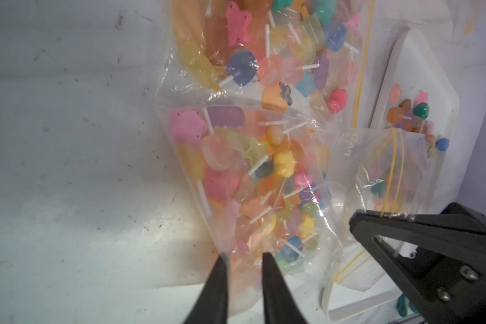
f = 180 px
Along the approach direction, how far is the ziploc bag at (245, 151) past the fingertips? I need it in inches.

Roughly 2.2 inches.

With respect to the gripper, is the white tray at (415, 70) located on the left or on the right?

Hmm, right.

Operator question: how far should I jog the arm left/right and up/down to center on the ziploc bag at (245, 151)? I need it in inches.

0.1 inches to the left and 1.3 inches up to line up with the ziploc bag at (245, 151).

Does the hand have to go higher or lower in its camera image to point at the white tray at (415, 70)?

Needs to go up.

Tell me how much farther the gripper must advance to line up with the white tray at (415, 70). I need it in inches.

About 9.1 inches, forward only.

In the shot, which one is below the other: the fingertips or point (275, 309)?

In the shot, point (275, 309) is below the fingertips.

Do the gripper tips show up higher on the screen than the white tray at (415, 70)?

No.

